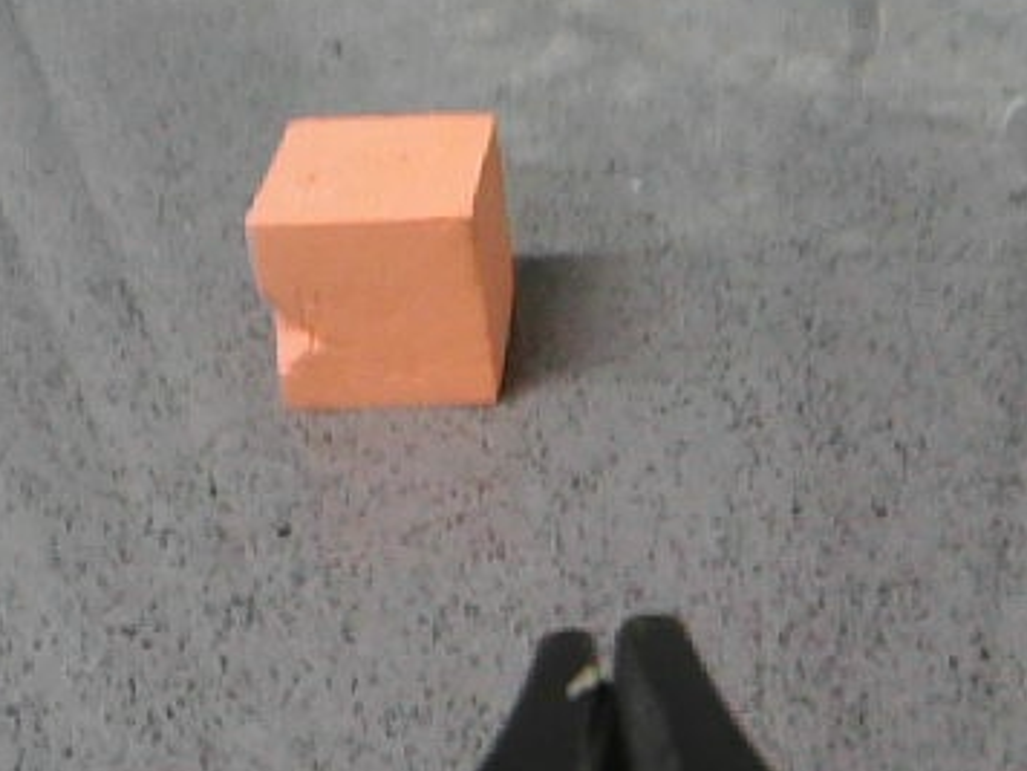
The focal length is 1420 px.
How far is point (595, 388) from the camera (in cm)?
39.8
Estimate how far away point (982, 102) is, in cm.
53.0
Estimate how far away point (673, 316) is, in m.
0.425
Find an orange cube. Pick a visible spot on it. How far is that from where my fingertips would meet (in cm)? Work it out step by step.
Where the fingertips would meet: pixel (641, 735), depth ≈ 11.7 cm
Orange cube: pixel (379, 241), depth ≈ 36.3 cm
Forward = object depth − fingertip depth = 36.3 − 11.7 = 24.6 cm
Right of the fingertips ≈ -6.1 cm
Down from the fingertips ≈ -5.8 cm
Distance = √(forward² + right² + down²) = √(24.6² + (-6.1)² + (-5.8)²) = 26.0 cm
